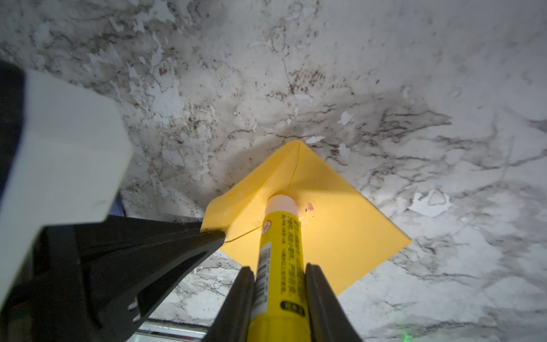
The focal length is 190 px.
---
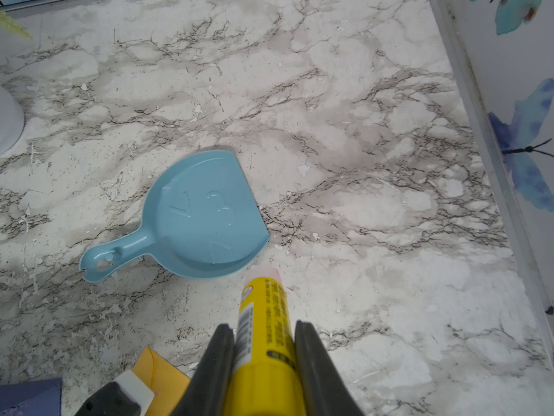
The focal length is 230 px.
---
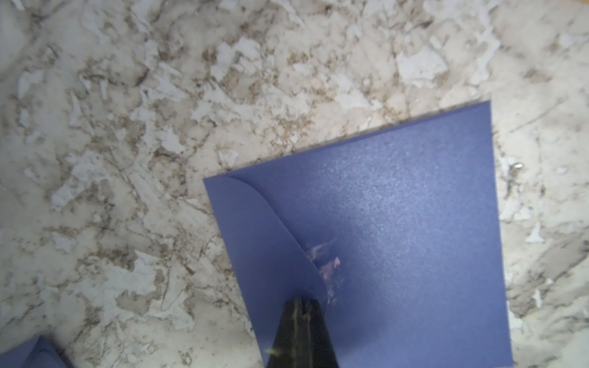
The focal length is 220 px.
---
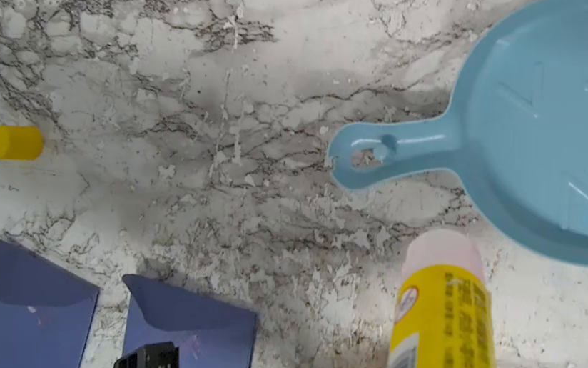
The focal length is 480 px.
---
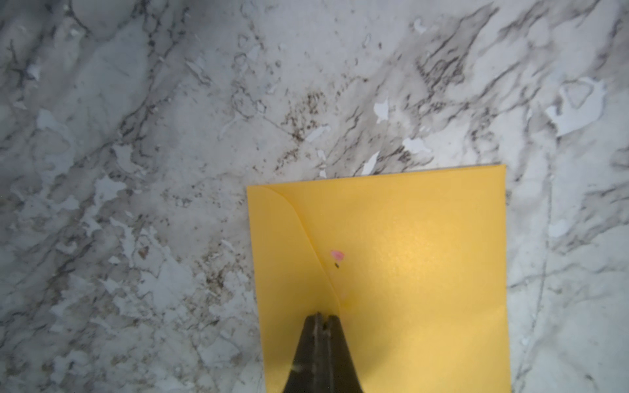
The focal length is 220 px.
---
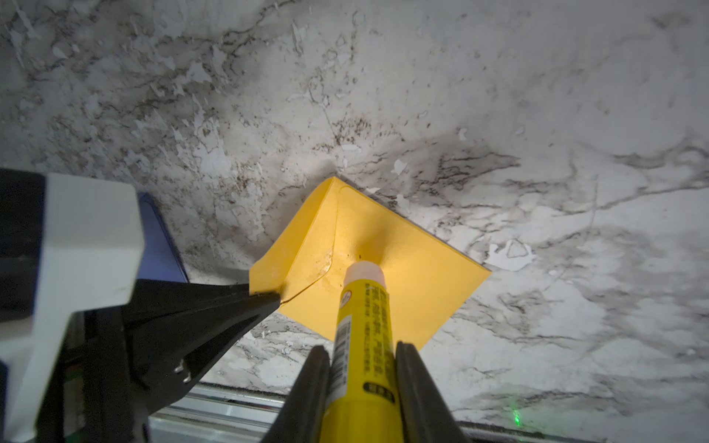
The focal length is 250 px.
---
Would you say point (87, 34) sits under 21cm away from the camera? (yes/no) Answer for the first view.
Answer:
Yes
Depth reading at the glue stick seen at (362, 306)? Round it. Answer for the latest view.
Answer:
Estimated at 9cm.
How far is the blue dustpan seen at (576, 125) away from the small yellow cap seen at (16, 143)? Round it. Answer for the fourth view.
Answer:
Roughly 42cm in a straight line.
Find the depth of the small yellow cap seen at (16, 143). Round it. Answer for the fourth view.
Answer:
I'd estimate 45cm.
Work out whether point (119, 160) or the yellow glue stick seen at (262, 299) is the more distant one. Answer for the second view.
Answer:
Point (119, 160), I'd say.
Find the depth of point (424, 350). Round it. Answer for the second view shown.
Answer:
Approximately 26cm.
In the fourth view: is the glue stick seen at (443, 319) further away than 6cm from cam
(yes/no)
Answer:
Yes
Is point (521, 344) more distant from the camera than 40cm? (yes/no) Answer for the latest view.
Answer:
No
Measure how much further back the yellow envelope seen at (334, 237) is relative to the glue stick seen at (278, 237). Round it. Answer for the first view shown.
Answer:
5cm, approximately.
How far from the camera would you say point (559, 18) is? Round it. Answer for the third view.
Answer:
Somewhere near 7cm.
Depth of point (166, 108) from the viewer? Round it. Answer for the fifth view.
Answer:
That's 9cm.
